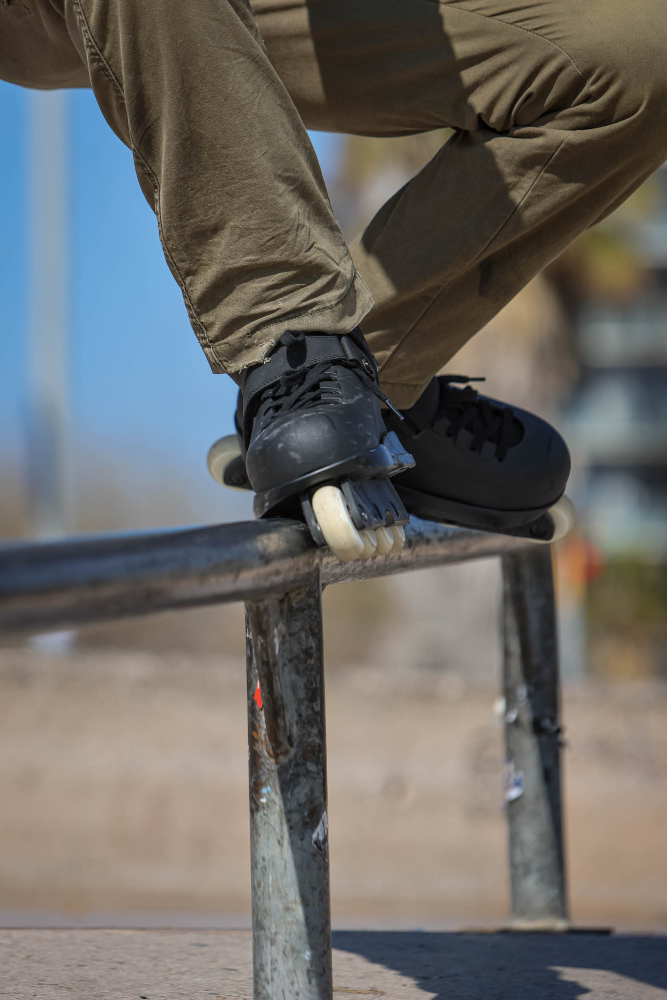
What depth would a depth sensor at the camera report for the black inline skate at (468, 462), in m? A rough figure will do.
The black inline skate at (468, 462) sits about 1.3 m away.

Report the depth value at the skate boot at (318, 445). (in m) A rough figure will do.
The skate boot at (318, 445) sits about 1.1 m away.

The spot at (636, 91): more than 2.2 m from the lens or not? Answer yes or no.
no

The skate cuff strap at (300, 360) or the spot at (514, 461): which one is farther away from the camera?
Farther: the spot at (514, 461)

what is distance of the spot at (453, 220) to the camera
(in m) A rough figure will do.
1.3 m from the camera.

